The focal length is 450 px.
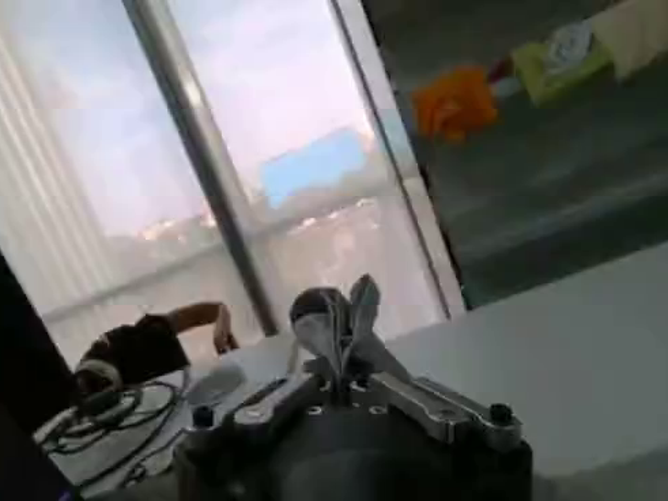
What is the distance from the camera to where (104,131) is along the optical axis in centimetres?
179.3

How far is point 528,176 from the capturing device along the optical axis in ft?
4.956

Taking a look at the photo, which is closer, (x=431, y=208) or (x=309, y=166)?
(x=431, y=208)

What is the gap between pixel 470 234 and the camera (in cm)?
127.8

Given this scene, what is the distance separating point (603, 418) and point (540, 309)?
0.739 feet

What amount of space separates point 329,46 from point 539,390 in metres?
1.511

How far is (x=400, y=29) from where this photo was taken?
1.459m

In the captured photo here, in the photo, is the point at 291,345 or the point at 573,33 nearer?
the point at 291,345

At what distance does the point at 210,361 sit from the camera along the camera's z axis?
878 mm

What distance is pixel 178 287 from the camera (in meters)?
1.913

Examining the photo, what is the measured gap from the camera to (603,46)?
108.2 cm

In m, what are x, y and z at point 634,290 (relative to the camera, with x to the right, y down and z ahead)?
(0.351, 0.047, 0.541)

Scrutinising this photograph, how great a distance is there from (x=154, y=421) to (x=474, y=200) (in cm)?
120.9

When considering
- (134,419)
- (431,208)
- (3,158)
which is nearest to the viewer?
(134,419)

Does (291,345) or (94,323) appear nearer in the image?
(291,345)

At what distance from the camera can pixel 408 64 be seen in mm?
1483

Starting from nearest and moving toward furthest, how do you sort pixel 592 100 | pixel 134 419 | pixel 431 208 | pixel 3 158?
pixel 134 419, pixel 431 208, pixel 592 100, pixel 3 158

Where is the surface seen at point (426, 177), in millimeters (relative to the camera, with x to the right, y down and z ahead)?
(211, -168, 1051)

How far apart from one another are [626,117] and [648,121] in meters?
0.067

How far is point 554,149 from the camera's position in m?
1.492

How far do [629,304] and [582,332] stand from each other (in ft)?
0.240

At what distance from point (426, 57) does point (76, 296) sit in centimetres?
173.8

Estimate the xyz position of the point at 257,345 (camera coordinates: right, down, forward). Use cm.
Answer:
(-15.1, 18.5, 87.2)
